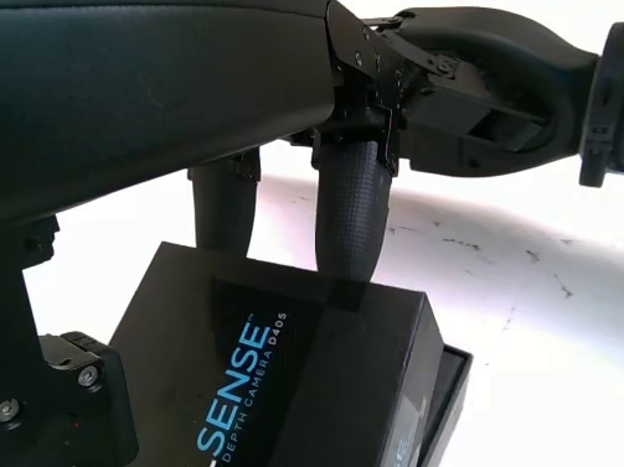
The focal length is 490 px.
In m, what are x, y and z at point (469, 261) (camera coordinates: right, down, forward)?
(0.078, 0.014, 0.244)

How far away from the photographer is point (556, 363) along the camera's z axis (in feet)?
0.66

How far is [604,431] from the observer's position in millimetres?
180

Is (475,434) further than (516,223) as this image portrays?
No

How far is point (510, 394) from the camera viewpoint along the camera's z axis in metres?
0.19

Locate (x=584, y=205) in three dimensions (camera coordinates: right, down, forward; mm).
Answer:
(148, -16, 268)

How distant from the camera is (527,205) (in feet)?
0.89

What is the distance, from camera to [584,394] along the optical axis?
0.625 feet

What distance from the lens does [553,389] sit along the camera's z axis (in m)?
0.19

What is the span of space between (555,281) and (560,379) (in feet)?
0.17

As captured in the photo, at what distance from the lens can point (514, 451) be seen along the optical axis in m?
0.18

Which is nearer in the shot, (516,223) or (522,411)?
(522,411)

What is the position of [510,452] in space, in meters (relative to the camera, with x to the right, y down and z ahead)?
(0.071, 0.079, 0.177)

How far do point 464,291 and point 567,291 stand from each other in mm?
46

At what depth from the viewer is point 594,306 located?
22.0 cm

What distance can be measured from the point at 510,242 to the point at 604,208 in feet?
0.20

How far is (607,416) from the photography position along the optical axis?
184mm

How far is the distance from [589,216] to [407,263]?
0.339 feet

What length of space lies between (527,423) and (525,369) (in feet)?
0.07
